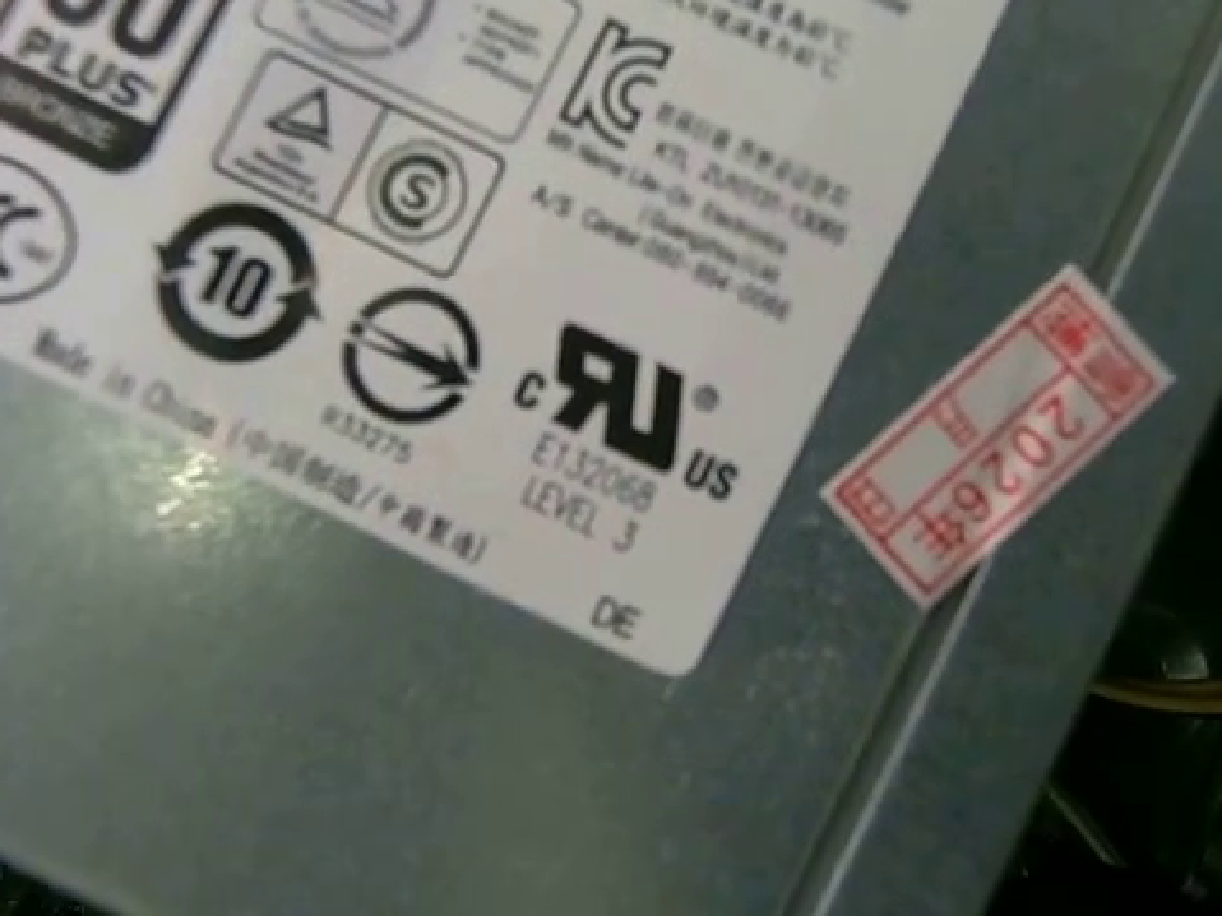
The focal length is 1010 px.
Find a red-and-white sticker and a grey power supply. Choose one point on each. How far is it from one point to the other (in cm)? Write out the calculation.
Red-and-white sticker: pixel (996, 435), depth ≈ 4.4 cm
Grey power supply: pixel (1108, 123), depth ≈ 4.5 cm
Difference in the image plane ≈ 1.5 cm
Depth difference = 4.5 - 4.4 = 0.1 cm
Total distance = √(difference in the image plane² + depth difference²) = √(1.5² + 0.1²) = 1.5 cm
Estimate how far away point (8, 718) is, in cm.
4.3
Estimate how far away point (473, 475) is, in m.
0.043
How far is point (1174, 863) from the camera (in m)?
0.188
